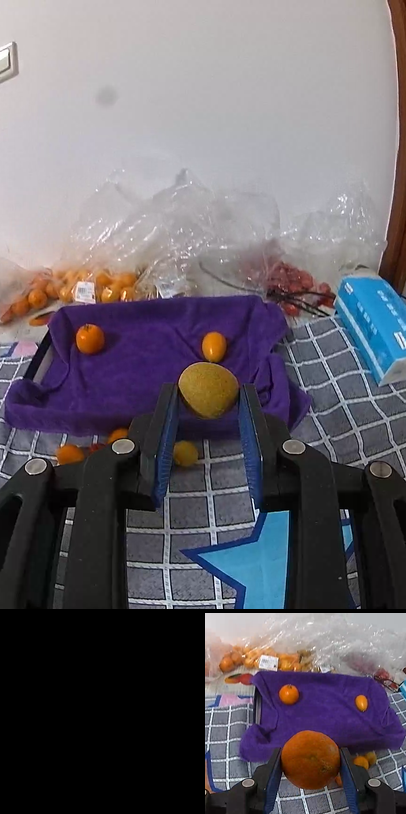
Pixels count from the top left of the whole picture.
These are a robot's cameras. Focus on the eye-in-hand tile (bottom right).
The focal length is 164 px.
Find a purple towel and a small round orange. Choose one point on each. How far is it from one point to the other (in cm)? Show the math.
Purple towel: pixel (329, 711), depth ≈ 37.2 cm
Small round orange: pixel (289, 694), depth ≈ 34.3 cm
Gap across the image ≈ 9.5 cm
Depth gap = 37.2 - 34.3 = 2.9 cm
Distance = √(gap across the image² + depth gap²) = √(9.5² + 2.9²) = 9.9 cm
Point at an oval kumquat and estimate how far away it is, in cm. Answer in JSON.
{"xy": [361, 703], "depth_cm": 38.4}
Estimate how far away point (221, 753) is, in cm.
25.4
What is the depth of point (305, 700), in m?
0.383
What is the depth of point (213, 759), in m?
0.243
